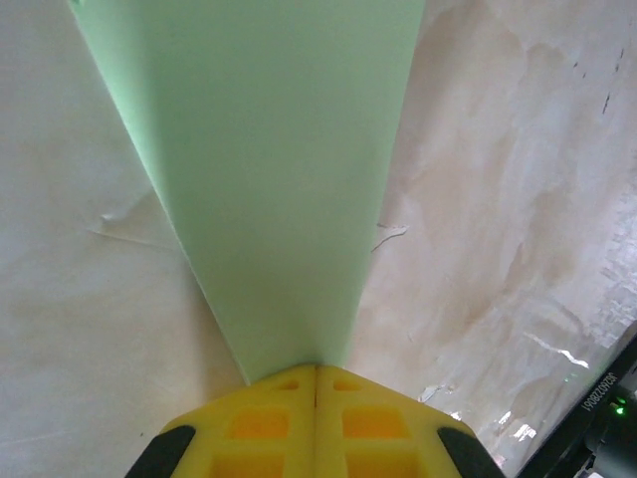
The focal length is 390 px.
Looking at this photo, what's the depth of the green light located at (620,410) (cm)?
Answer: It's 27.7 centimetres away.
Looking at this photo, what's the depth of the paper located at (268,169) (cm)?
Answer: It's 6.8 centimetres away.
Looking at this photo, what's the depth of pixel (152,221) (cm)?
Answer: It's 6.0 centimetres away.
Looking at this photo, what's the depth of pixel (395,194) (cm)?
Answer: It's 9.0 centimetres away.
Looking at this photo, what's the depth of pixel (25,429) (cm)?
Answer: It's 5.9 centimetres away.
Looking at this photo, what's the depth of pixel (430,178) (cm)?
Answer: It's 9.5 centimetres away.
